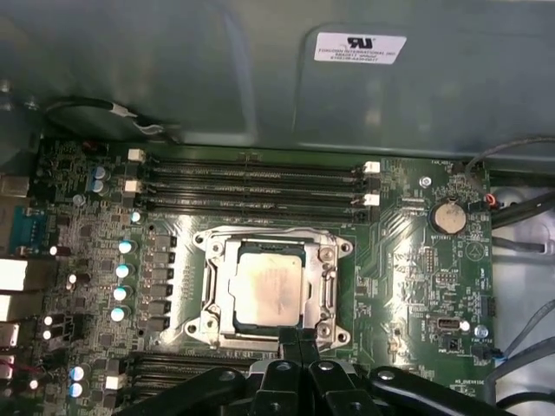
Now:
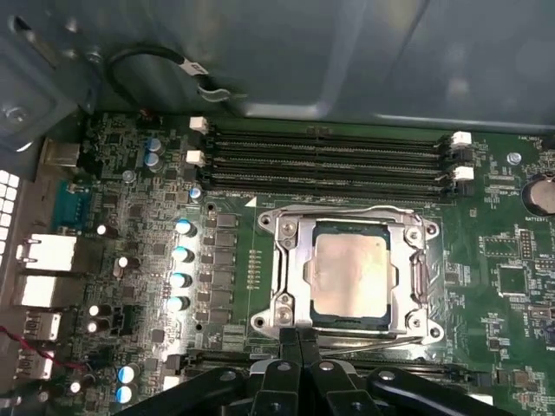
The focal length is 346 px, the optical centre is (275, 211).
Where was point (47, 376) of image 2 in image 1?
[9, 376]
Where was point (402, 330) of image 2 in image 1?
hidden
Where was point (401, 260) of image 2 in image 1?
[315, 276]
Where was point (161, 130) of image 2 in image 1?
[108, 156]
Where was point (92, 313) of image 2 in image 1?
[46, 322]
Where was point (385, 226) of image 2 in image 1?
[302, 246]
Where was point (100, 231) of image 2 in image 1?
[52, 252]
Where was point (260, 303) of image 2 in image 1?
[192, 312]
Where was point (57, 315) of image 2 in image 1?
[16, 325]
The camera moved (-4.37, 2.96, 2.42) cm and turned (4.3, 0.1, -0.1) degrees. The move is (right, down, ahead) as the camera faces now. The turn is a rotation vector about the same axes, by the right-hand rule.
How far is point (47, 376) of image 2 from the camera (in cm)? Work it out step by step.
Match in image 1: (9, 376)
Lens distortion: small
With the camera's turn undone = (9, 376) rotated by (-4.3, -0.1, 0.1) degrees = (-3, 409)
Disparity in x = -3 - 47 = -50 px
Pixels from centre = -3 - 275 = -278 px
Depth = (focal length * move right - pixels from centre * move ahead) / disparity = (346 * (-4.37) - (-278) * 2.42) / (-50) = (-1512.02 - (-672.76)) / (-50) = -839.26 / (-50) = 16.8 cm
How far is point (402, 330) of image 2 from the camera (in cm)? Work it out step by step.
Match in image 1: hidden, so can't triangulate
Depth by eye ~ 17.8 cm
